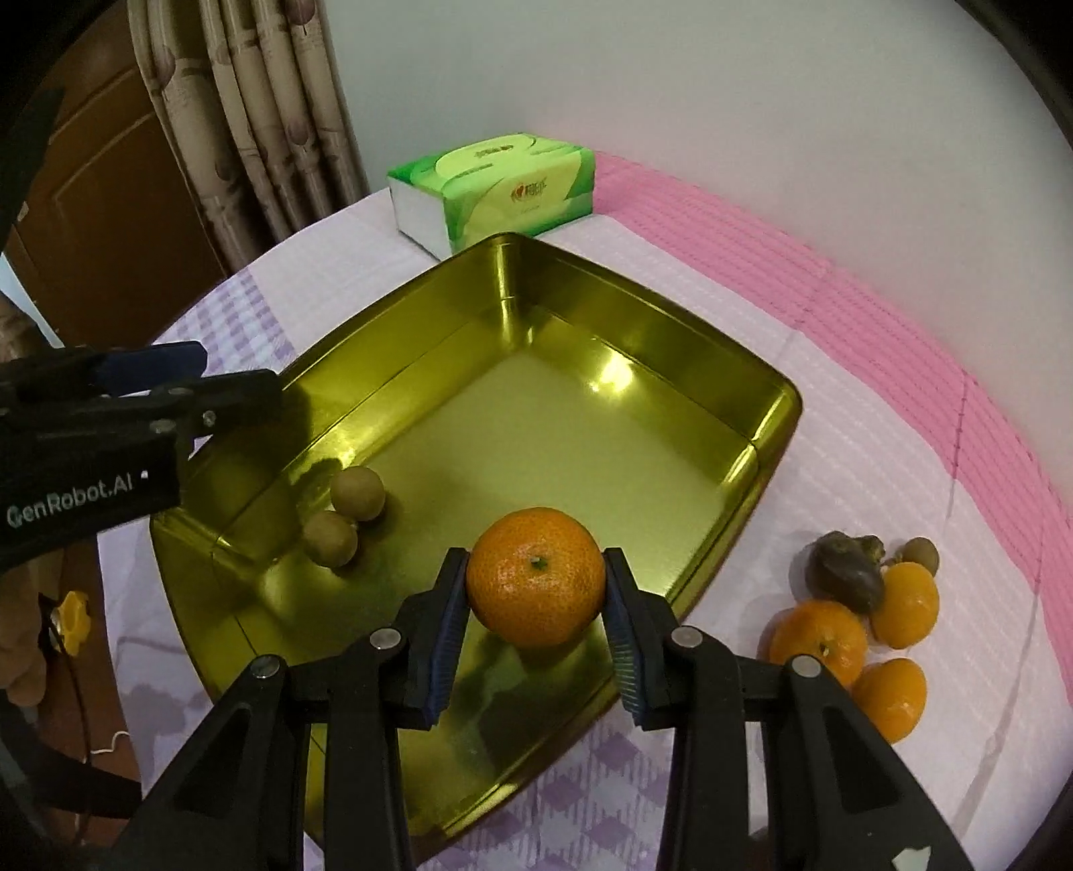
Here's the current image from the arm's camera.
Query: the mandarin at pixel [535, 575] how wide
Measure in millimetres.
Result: 38 millimetres
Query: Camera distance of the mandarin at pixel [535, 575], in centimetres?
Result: 9.9 centimetres
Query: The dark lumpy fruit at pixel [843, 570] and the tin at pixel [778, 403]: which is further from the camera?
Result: the tin
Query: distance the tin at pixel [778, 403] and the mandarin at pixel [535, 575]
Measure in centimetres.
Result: 12.5 centimetres
